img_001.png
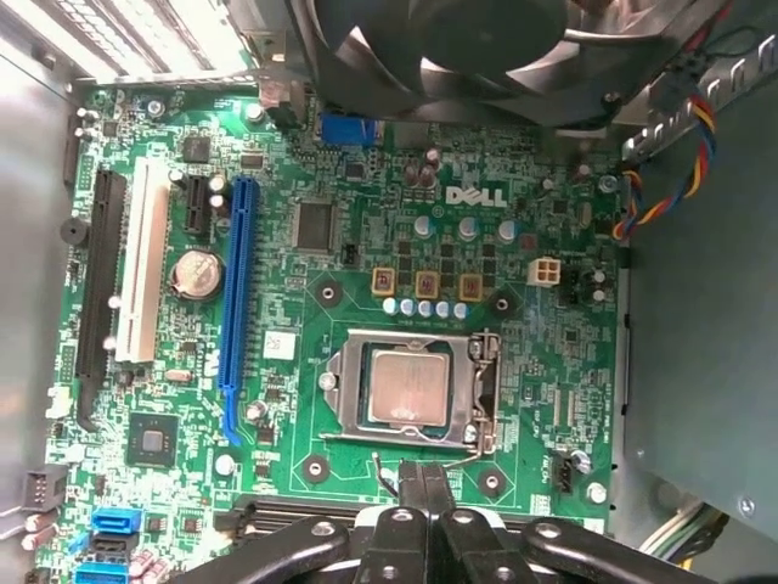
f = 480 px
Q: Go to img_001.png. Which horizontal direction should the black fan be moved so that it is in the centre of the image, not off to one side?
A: Left
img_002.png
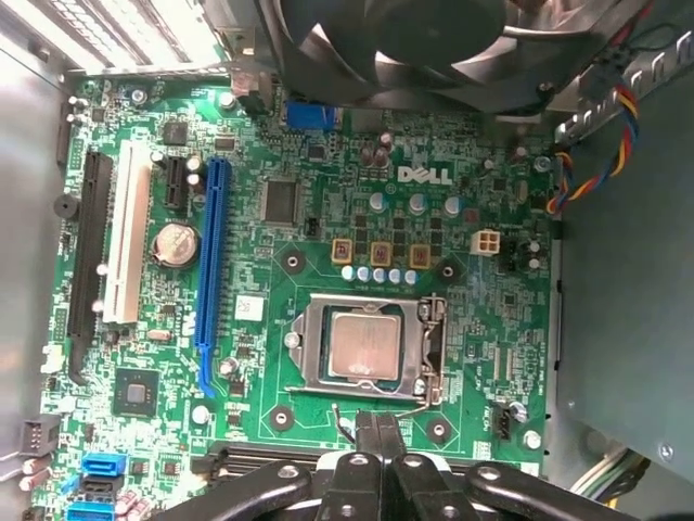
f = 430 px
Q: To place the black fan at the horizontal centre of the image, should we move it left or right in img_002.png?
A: Left
